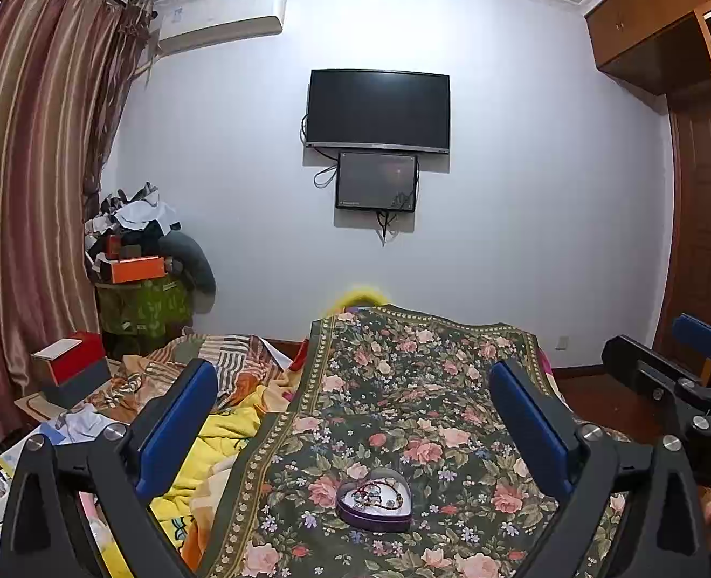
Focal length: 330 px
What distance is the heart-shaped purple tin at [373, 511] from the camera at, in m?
The camera is 0.347 metres from the heart-shaped purple tin at [373, 511].

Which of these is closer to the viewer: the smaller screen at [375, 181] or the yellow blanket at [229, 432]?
The yellow blanket is in front.

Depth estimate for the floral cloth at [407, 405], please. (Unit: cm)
65.2 centimetres from the camera.

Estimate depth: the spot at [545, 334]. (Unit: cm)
177.7 centimetres, roughly.

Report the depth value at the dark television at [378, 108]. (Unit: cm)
Estimated at 149.7 centimetres.

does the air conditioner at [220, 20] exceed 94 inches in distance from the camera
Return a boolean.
false

